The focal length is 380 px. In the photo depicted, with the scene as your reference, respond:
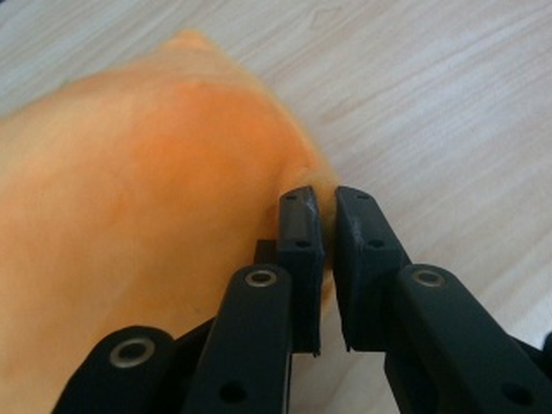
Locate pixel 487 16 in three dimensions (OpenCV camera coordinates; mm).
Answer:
(108, -97, 186)

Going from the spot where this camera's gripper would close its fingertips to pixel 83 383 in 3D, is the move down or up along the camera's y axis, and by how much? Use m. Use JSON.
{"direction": "down", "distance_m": 0.017}

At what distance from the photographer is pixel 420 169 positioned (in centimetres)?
16.7

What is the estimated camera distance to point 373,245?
8.2 centimetres

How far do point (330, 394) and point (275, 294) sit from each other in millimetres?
96

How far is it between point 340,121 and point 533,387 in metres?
0.154

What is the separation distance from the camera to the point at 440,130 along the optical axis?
0.171 m

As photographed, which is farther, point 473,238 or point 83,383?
point 473,238

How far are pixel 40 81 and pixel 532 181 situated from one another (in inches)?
11.58

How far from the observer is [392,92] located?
184 millimetres

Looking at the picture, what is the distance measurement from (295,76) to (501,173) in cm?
11.2

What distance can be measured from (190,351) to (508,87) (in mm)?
181

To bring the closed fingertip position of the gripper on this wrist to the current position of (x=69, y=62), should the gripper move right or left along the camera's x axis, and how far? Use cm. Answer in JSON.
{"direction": "left", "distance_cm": 15.1}

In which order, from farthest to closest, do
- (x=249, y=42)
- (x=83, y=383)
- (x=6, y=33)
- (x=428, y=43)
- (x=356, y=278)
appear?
(x=6, y=33) > (x=249, y=42) > (x=428, y=43) > (x=356, y=278) > (x=83, y=383)

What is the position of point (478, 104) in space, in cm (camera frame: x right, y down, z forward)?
(9.5, -4.8, 17.1)

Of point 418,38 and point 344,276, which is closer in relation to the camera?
point 344,276

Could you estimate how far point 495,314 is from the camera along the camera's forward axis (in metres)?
0.140

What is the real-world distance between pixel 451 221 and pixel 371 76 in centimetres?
8.5

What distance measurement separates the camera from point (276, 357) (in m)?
0.055

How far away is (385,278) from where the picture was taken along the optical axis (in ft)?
0.260

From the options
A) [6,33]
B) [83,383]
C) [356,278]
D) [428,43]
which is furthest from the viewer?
[6,33]

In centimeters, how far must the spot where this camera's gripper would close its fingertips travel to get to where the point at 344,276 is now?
2.5

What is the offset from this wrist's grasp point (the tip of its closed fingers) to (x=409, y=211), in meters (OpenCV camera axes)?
(0.045, -0.006, 0.049)

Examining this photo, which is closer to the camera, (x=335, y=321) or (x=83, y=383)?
(x=83, y=383)

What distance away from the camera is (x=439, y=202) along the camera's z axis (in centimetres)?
16.0

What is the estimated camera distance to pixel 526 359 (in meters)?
0.051

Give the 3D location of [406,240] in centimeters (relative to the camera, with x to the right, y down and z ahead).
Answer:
(5.6, 1.4, 15.8)
